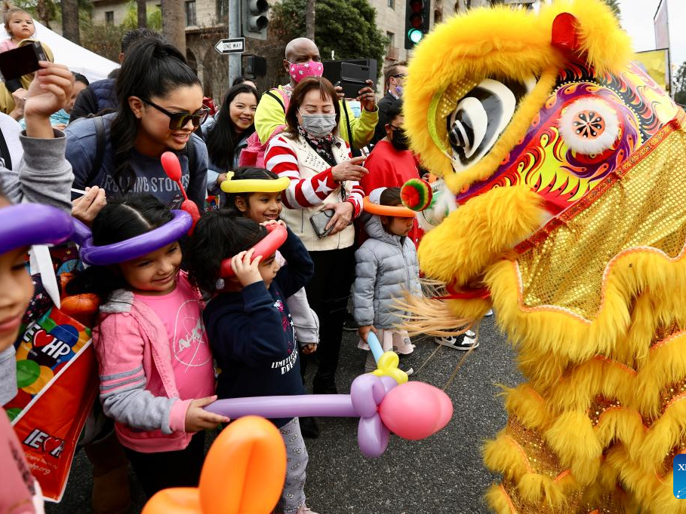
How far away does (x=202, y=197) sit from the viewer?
6.62 feet

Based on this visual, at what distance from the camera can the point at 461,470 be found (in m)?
2.18

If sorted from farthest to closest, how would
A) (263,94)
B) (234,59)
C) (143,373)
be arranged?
1. (234,59)
2. (263,94)
3. (143,373)

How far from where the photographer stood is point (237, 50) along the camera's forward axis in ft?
18.2

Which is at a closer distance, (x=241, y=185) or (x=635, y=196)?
(x=635, y=196)

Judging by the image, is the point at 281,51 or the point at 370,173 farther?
the point at 281,51

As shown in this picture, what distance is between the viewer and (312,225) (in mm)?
2445

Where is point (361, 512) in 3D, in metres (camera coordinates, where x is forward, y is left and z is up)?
(1.94, -0.07, -1.01)

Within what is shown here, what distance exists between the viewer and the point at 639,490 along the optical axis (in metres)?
1.19

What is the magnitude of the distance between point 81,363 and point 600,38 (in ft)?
5.18

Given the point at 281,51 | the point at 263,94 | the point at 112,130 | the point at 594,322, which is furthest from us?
the point at 281,51

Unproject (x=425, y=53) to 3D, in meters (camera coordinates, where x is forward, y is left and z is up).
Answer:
(1.29, -0.22, 0.53)

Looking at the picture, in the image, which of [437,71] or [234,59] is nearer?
[437,71]

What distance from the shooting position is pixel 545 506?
48.3 inches

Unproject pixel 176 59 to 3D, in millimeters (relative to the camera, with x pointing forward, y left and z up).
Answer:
(1730, 581, 691)

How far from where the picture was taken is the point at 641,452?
3.83ft

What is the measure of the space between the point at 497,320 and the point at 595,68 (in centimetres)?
64

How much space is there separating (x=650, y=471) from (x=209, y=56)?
22276 mm

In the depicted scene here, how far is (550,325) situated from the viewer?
1.12 meters

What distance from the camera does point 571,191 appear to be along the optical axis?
45.1 inches

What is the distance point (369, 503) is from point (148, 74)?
1.80 metres

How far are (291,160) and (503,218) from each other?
142 centimetres

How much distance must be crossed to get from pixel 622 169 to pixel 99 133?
5.05 ft
